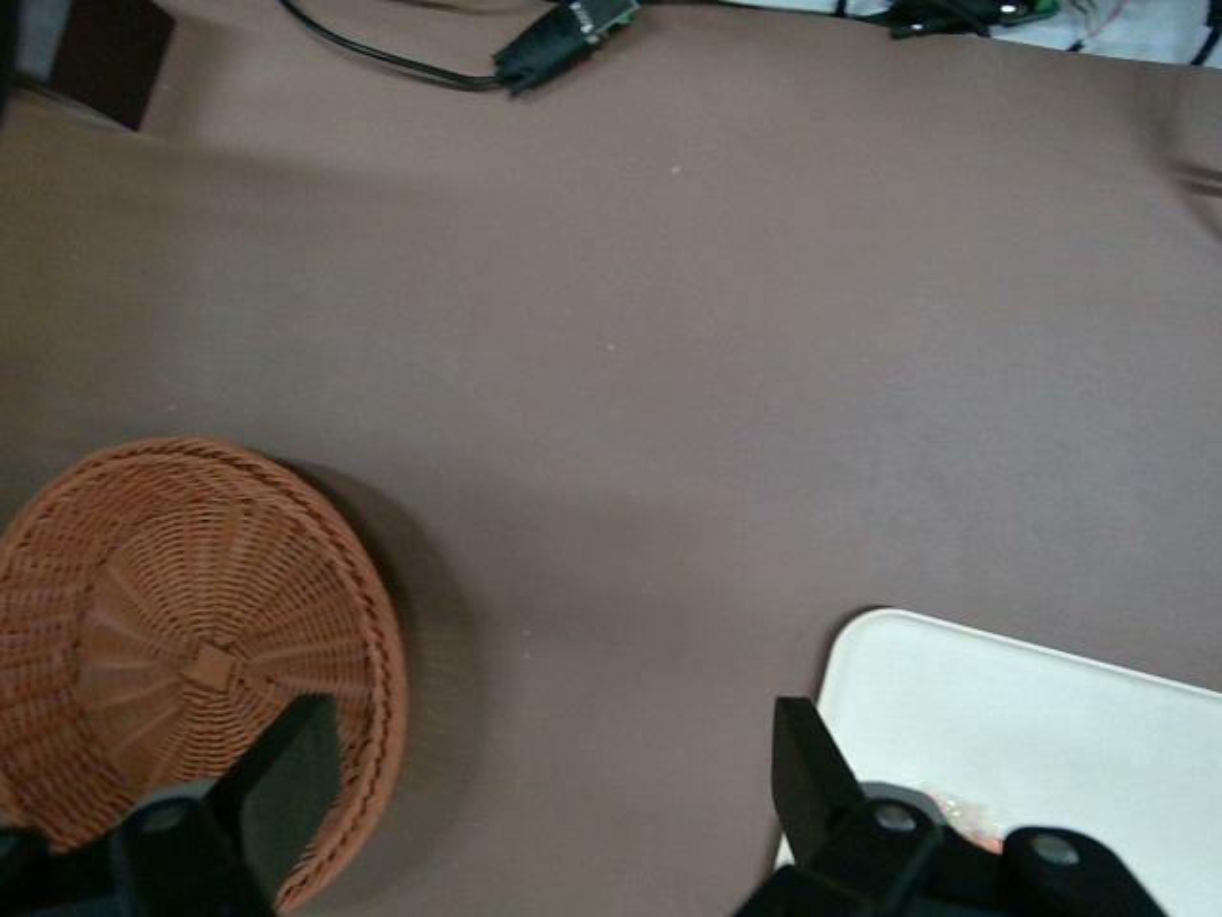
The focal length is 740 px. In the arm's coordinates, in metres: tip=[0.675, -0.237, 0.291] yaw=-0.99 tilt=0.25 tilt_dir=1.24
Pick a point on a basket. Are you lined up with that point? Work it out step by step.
Basket: pixel (172, 631)
Going straight down, the gripper lands at: (668, 569)
Offset right in the image ≈ -0.320 m
Offset up in the image ≈ -0.039 m
Image right, in the arm's axes = (cos(yaw), sin(yaw)) = (cos(-0.99), sin(-0.99)) = (0.549, -0.836)
Image up, in the arm's axes = (-sin(yaw), cos(yaw)) = (0.836, 0.549)
Move = offset right · image right + offset up · image up = -0.320 · (0.549, -0.836) + (-0.039) · (0.836, 0.549) = (-0.208, 0.246) m
New position = tip + move = (0.675, -0.237) + (-0.208, 0.246) = (0.467, 0.009) m
Distance to move = √((-0.208)² + 0.246²) = 0.322 m
Lined up (within 0.02 m)? 0.322 ≥ 0.02, so no
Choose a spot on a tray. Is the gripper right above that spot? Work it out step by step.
Tray: pixel (1032, 726)
Going straight down, the gripper lands at: (668, 569)
Offset right in the image ≈ 0.203 m
Offset up in the image ≈ -0.088 m
Image right, in the arm's axes = (cos(yaw), sin(yaw)) = (cos(-0.99), sin(-0.99)) = (0.549, -0.836)
Image up, in the arm's axes = (-sin(yaw), cos(yaw)) = (0.836, 0.549)
Move = offset right · image right + offset up · image up = 0.203 · (0.549, -0.836) + (-0.088) · (0.836, 0.549) = (0.038, -0.218) m
New position = tip + move = (0.675, -0.237) + (0.038, -0.218) = (0.713, -0.455) m
Distance to move = √(0.038² + (-0.218)²) = 0.221 m
Lined up (within 0.02 m)? 0.221 ≥ 0.02, so no
